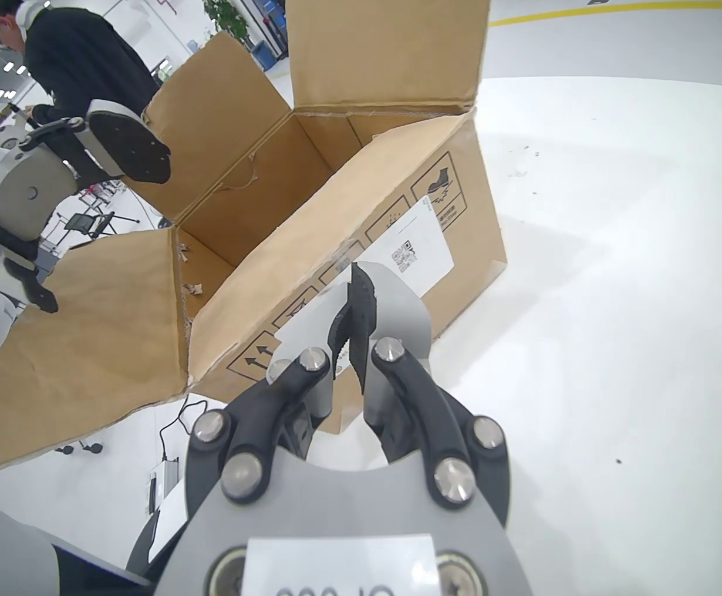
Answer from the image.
Estimate how far pixel (x=485, y=462) lies from pixel (x=312, y=414) in the physical scene.
(A) 176 mm
(B) 49 mm
(C) 93 mm
(D) 334 mm
B

Let me know the depth of pixel (x=485, y=462).
(A) 123 mm
(B) 65 mm
B

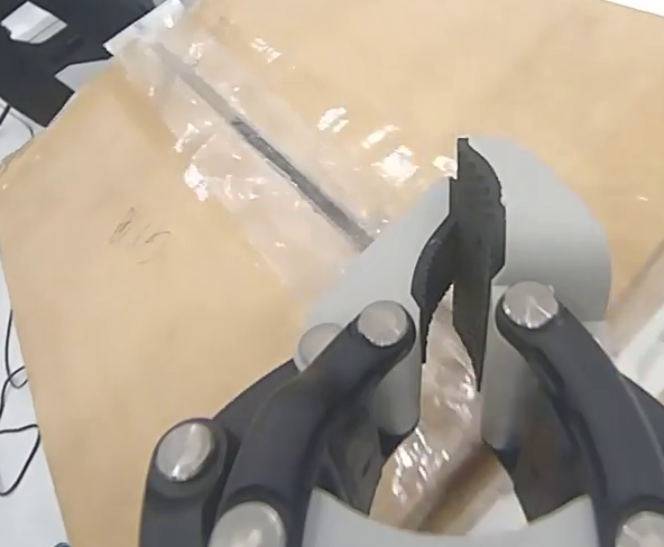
Estimate how far pixel (x=361, y=2) lies from pixel (x=227, y=211) in the physical scene.
(A) 106 mm
(B) 210 mm
A

Let me know the depth of pixel (x=361, y=2).
(A) 223 mm
(B) 125 mm
A

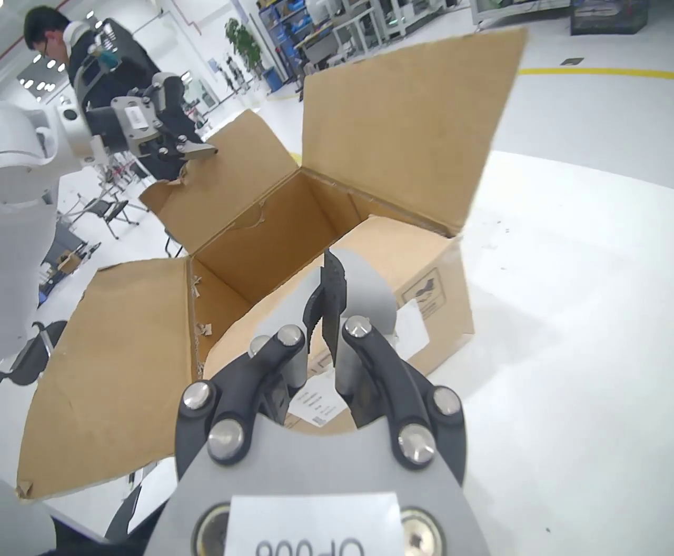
Estimate how far pixel (x=258, y=189) lies from pixel (x=191, y=52) in the physical scene.
(A) 12621 mm
(B) 7753 mm
B

Let me know the depth of pixel (x=205, y=52).
(A) 3482 mm
(B) 5596 mm
B

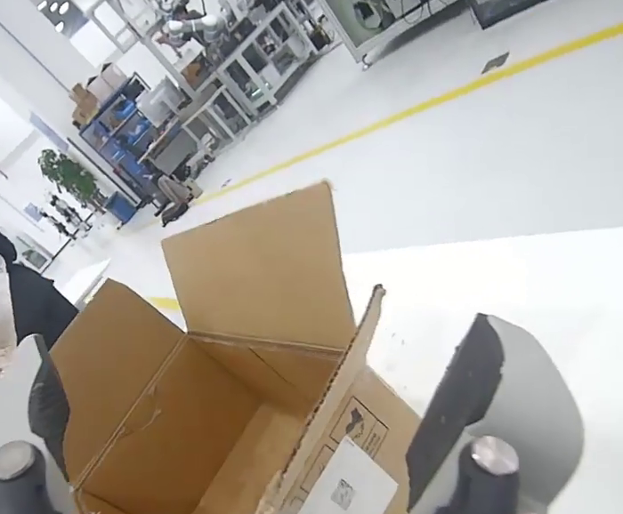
Estimate how far pixel (x=607, y=378) lies from pixel (x=355, y=30) in the physical scene.
(A) 5425 mm
(B) 3712 mm
(C) 2539 mm
(D) 7929 mm
B

Let me know the depth of pixel (x=470, y=211).
(A) 1679 mm
(B) 3158 mm
A

